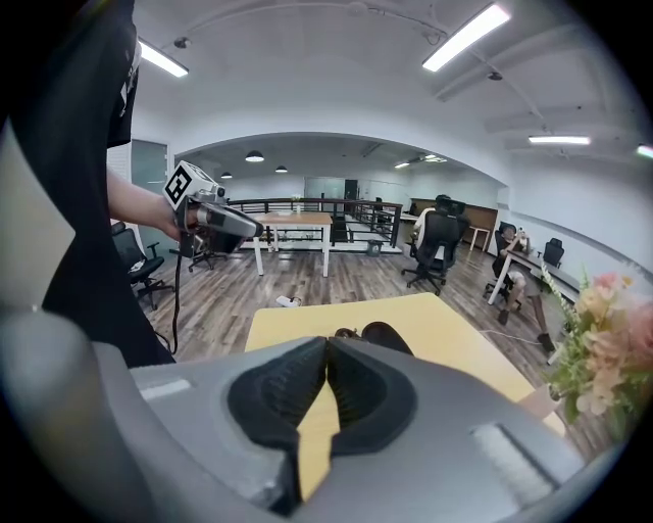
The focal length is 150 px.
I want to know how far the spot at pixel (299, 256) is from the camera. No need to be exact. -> 2.8 m or so.
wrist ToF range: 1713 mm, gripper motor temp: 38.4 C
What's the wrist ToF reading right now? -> The wrist ToF range reads 1713 mm.
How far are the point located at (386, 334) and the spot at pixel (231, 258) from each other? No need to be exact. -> Around 2.9 m, point to point.
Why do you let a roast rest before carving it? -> Resting helps the meat hold on to its juices when you cut it.
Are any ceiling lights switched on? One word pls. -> Yes
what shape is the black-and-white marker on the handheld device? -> The marker is square.
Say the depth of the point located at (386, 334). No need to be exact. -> Close to 0.3 m.
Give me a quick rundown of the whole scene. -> A fisheye view past a gray gripper with dark fingers shows a light yellow tabletop in an open office with wood-look flooring. A person in dark clothes stands on the left holding a handheld device with a black-and-white marker on it, and there are flowers on the right. Desks, office chairs and a dark railing fill the background.
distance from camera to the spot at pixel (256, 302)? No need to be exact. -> The spot at pixel (256, 302) sits about 1.6 m away.
